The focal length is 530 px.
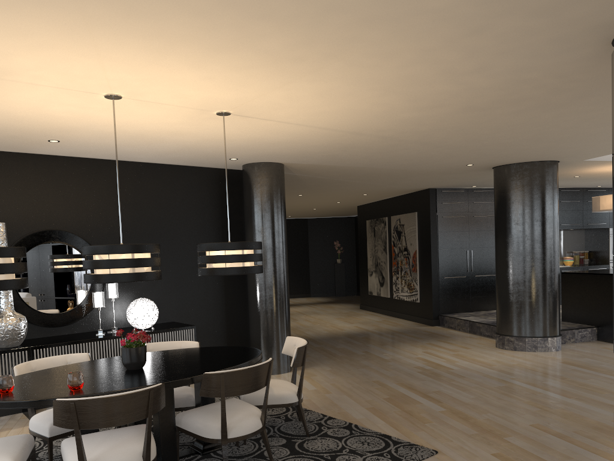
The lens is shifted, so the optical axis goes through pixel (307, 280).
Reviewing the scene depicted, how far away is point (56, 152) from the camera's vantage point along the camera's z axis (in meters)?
5.65

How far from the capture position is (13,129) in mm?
4617

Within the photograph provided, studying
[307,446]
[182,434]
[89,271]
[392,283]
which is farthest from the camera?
[392,283]

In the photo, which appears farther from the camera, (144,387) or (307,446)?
(307,446)

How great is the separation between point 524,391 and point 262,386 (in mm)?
3259

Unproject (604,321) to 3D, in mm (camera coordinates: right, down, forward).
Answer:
(4617, 623, 8225)

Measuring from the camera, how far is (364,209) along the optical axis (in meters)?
13.5

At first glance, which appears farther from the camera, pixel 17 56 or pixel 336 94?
pixel 336 94

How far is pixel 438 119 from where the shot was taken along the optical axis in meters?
4.82

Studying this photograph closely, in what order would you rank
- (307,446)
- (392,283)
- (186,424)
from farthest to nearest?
(392,283) → (307,446) → (186,424)

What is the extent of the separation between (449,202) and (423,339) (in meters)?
3.05

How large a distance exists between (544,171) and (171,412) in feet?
20.5

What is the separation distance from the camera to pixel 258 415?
3.87 meters

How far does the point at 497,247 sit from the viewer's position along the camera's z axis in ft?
26.1

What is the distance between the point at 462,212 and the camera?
10637 mm

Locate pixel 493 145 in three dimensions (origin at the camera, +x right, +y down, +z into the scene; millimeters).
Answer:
(2184, -1590, 6208)

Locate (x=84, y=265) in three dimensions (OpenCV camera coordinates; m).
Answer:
(-1.54, -0.11, 3.67)

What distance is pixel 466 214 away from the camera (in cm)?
1065

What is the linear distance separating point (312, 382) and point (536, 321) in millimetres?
3545

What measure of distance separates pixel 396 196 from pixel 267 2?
962 cm

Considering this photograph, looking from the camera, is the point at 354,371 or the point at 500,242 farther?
the point at 500,242

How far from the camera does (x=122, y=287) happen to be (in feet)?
20.5

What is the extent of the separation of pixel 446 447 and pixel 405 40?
9.73ft
